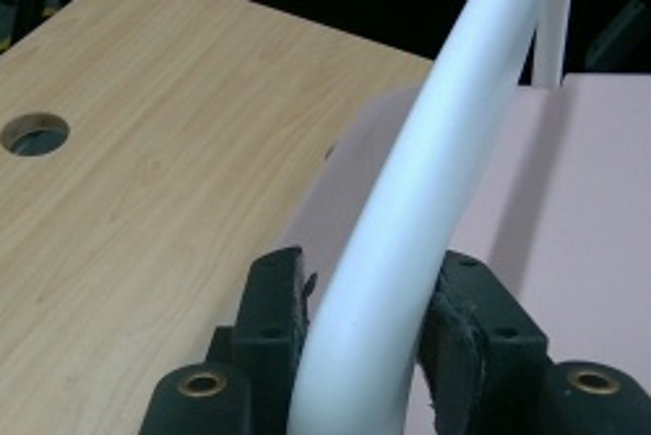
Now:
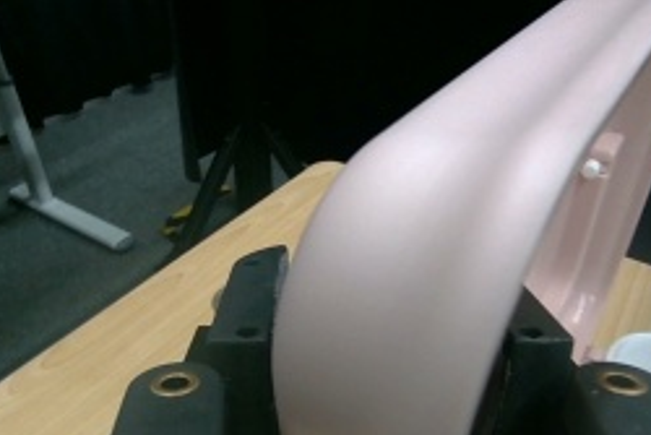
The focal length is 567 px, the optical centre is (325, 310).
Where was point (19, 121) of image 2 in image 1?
out of view
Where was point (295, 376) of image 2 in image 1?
moved
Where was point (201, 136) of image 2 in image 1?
out of view
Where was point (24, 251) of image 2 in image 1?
out of view
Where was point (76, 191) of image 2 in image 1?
out of view
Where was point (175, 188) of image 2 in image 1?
out of view
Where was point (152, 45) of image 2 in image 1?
out of view
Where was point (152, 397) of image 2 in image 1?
on the gripper
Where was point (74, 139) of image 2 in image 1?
out of view
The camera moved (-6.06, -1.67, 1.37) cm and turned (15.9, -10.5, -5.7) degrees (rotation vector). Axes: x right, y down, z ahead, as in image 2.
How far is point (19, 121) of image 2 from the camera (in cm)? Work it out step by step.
Match in image 1: out of view, so can't triangulate
Depth by eye ≈ 154.8 cm
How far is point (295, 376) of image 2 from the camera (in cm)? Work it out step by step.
Match in image 1: it moved, so can't triangulate
Depth by eye ≈ 7.6 cm
